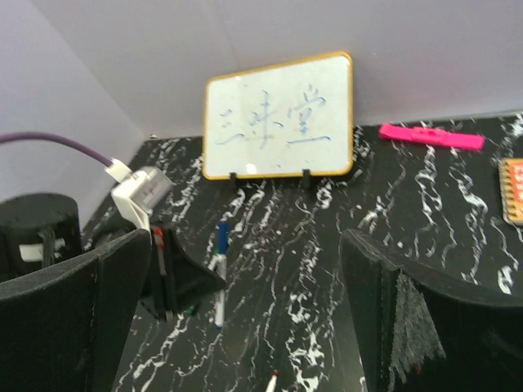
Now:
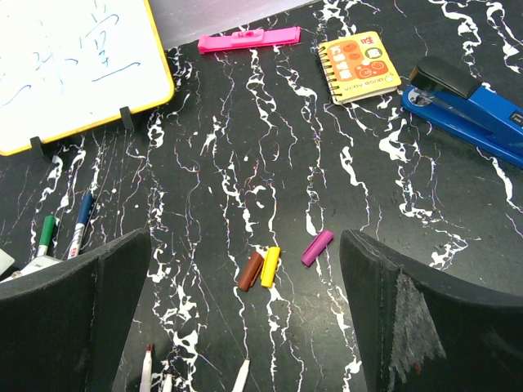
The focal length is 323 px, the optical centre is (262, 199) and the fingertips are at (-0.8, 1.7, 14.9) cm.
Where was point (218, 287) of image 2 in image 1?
[347, 349]
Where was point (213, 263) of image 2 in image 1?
[347, 326]
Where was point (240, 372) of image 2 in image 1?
out of view
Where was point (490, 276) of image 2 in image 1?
out of view
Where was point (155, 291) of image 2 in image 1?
[292, 329]
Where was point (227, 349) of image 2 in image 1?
out of view
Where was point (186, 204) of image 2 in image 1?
[336, 265]
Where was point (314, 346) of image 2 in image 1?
out of view
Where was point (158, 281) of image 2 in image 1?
[297, 321]
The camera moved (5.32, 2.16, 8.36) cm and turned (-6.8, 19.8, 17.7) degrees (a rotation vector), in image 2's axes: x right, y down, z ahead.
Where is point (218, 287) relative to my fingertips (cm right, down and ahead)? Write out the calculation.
Match in image 1: (347, 349)
Lens distortion: small
Without the rotation = (347, 349) rotated by (6.8, -19.8, -17.7) degrees = (266, 286)
Parallax in x = 266 - 218 = 48 px
Pixels from centre = 266 - 262 = 4 px
Depth = (focal length * move right - pixels from centre * move ahead) / parallax = (323 * 5.32 - 4 * 8.36) / 48 = (1718.36 - 33.44) / 48 = 1684.92 / 48 = 35.1 cm
Right of the camera = (x - centre x) * depth / focal length = (218 - 262) * 35.1 / 323 = -4.8 cm
Down from the camera = (y - centre y) * depth / focal length = (287 - 199) * 35.1 / 323 = 9.6 cm
Offset = (right, down, depth) - fingertips = (-4.8, 9.6, 35.1) - (-0.8, 1.7, 14.9) = (-4.0, 7.9, 20.2) cm
Would closing now pinch that exact spot? no
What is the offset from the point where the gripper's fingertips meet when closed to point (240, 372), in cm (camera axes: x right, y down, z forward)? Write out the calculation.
Match in image 1: out of view, so can't triangulate
Estimated depth: about 29.8 cm
Right of the camera: about -2.0 cm
Down from the camera: about 16.2 cm
Offset = (right, down, depth) - fingertips = (-2.0, 16.2, 29.8) - (-0.8, 1.7, 14.9) = (-1.2, 14.5, 14.9) cm
Would closing now pinch that exact spot? no
